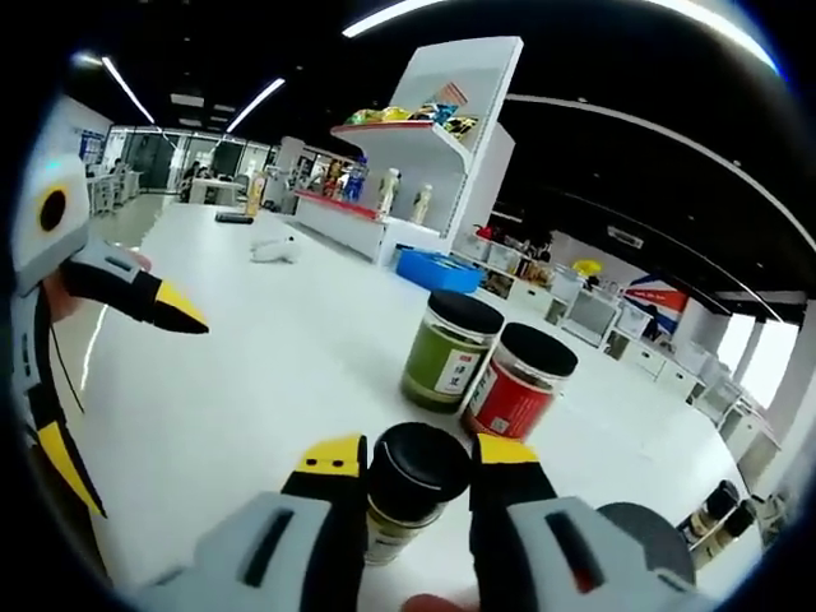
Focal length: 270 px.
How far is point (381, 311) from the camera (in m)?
0.525
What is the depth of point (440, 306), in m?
0.268
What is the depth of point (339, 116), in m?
4.030
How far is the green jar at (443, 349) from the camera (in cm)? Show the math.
Actual span ≈ 7.5 cm
Endpoints: (415, 335), (479, 368)
Span in pixels = √((479 - 415)² + (368 - 335)²) = 72 px
Distance from the camera = focal length · actual span / span in pixels = 270 · 7.5 / 72 = 28.1 cm
